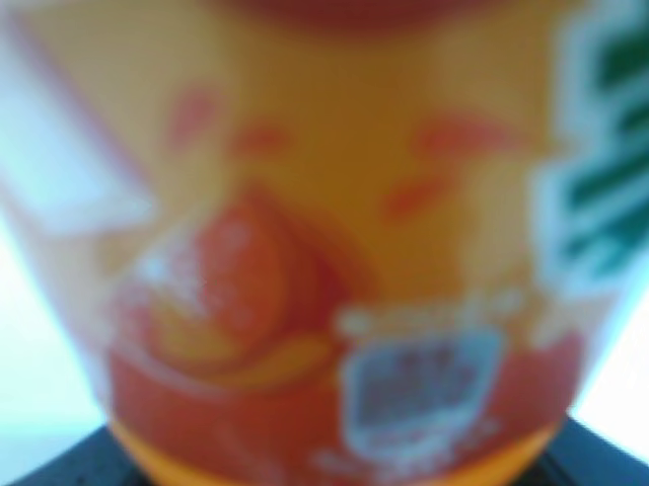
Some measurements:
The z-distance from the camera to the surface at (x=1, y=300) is 18.1 cm.
